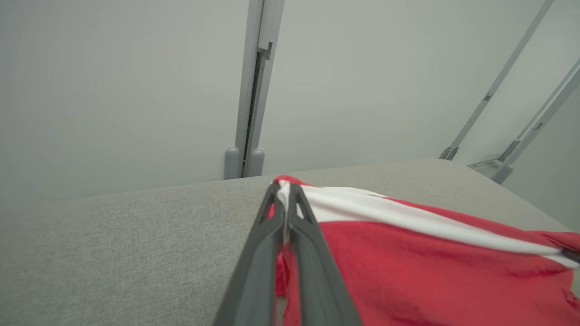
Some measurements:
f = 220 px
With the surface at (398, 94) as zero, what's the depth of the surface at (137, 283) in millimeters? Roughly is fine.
Depth difference is -548 mm.

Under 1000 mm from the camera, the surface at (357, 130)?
Yes

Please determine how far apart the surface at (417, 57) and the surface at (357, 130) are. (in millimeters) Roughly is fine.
It's about 269 mm.

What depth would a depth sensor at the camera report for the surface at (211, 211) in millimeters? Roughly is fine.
Around 246 mm.

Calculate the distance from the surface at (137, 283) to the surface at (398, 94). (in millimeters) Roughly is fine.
Around 796 mm.

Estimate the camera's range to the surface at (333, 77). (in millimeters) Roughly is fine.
It's roughly 579 mm from the lens.

